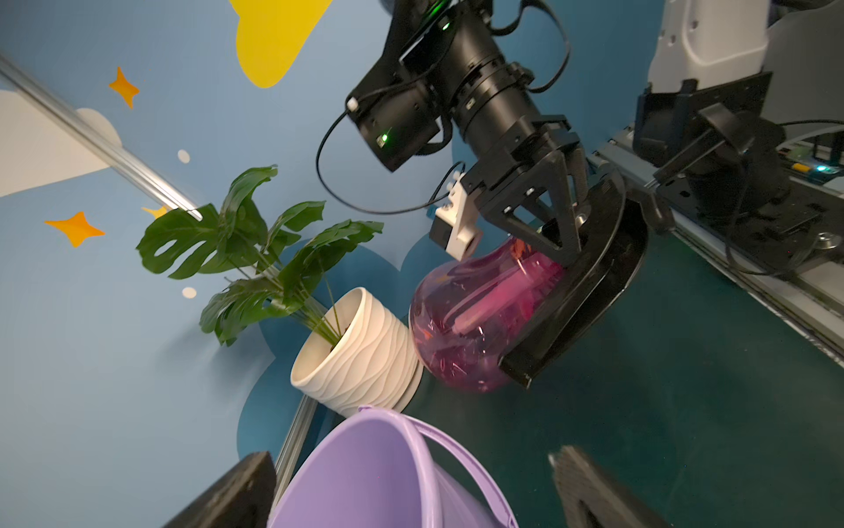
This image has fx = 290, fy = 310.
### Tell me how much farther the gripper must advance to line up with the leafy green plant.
0.349 metres

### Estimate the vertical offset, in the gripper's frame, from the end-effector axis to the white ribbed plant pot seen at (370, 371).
0.228 metres down

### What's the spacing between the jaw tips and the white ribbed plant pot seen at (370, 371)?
0.376 metres

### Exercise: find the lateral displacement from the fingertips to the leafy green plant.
0.271 metres left

